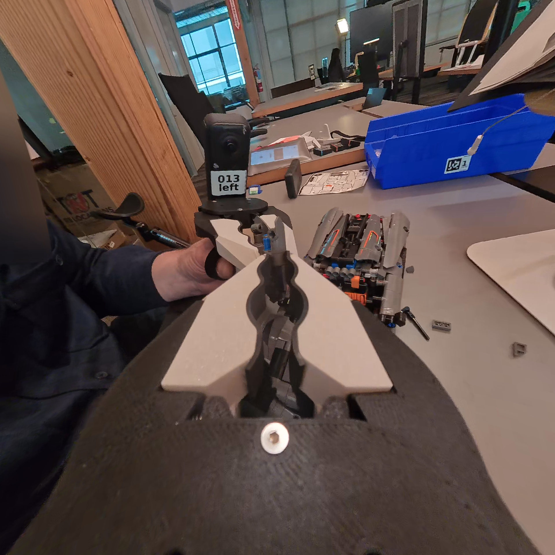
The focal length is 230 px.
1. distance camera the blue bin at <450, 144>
Roughly 17in.
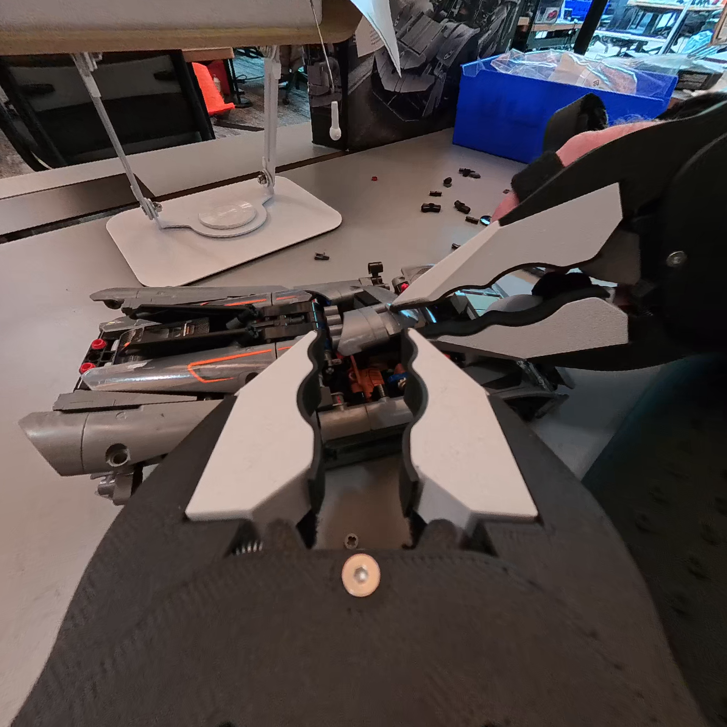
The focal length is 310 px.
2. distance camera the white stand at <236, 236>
Roughly 13in.
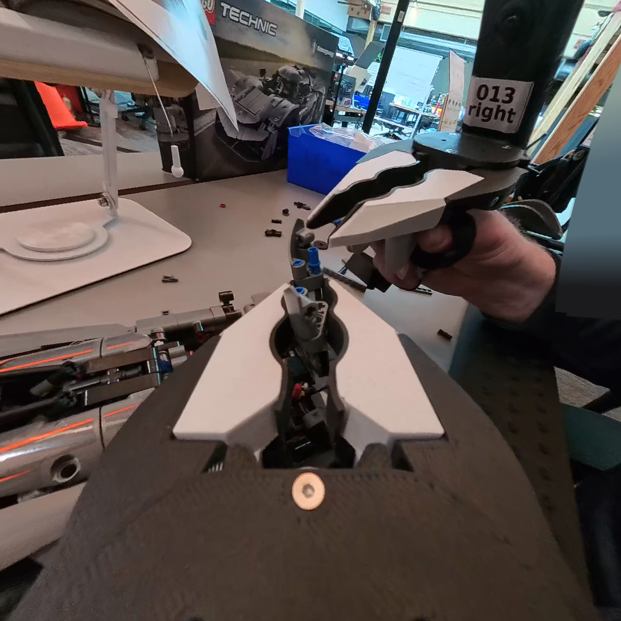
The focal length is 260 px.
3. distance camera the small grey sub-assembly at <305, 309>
Roughly 4in.
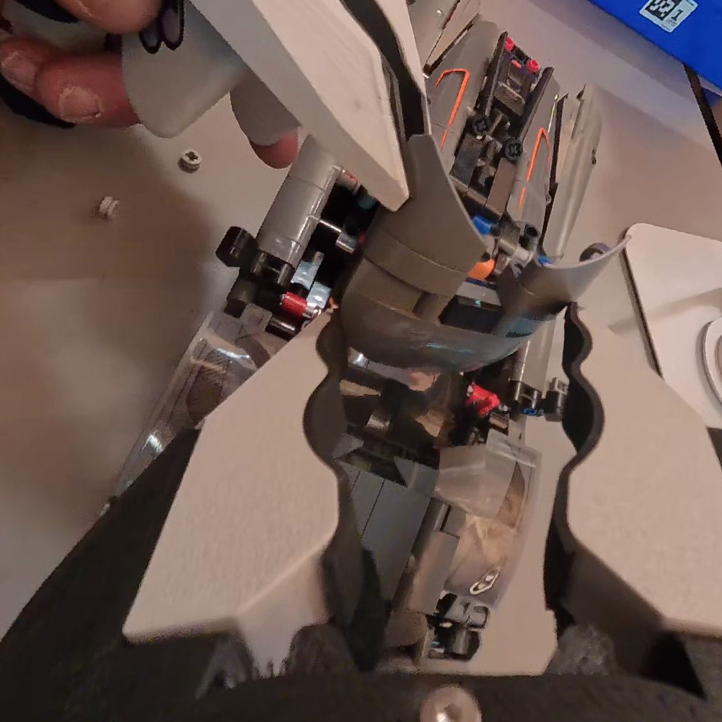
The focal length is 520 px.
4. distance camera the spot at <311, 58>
Roughly 4in.
